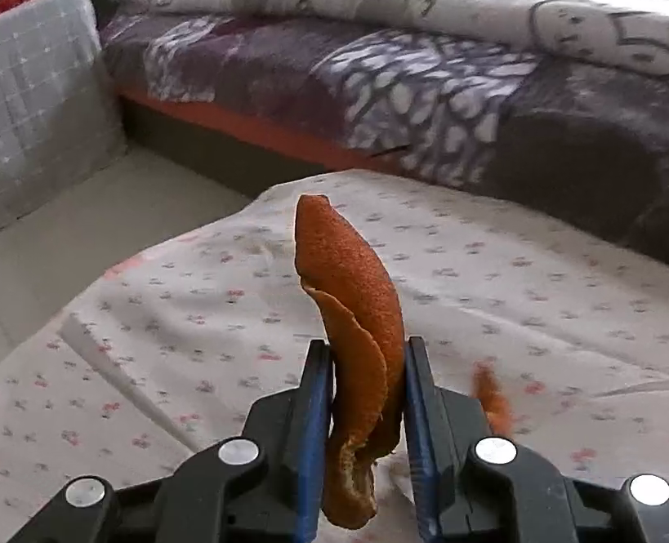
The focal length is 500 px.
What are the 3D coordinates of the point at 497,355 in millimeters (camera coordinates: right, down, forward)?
(116, 62, 346)

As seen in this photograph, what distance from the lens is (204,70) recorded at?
34.23 inches

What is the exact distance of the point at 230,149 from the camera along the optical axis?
973 mm

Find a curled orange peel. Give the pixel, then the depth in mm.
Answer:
[352, 313], 108 mm

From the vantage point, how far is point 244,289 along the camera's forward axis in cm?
44.5

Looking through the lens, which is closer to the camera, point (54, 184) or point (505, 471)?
point (505, 471)

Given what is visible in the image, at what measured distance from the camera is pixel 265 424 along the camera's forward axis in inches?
3.59

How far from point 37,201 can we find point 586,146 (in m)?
1.31

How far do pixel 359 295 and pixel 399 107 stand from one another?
52.3cm

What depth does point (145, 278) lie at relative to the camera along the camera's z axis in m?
0.48

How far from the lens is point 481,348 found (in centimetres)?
35.3

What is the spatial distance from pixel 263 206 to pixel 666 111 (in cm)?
46.2

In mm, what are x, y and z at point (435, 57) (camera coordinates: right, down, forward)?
(130, -278, 605)

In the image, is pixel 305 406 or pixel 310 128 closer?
pixel 305 406

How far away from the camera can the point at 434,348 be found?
1.189 ft

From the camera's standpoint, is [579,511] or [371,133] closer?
[579,511]

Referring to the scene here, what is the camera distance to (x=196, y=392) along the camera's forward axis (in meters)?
0.36

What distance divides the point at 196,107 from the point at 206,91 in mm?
79
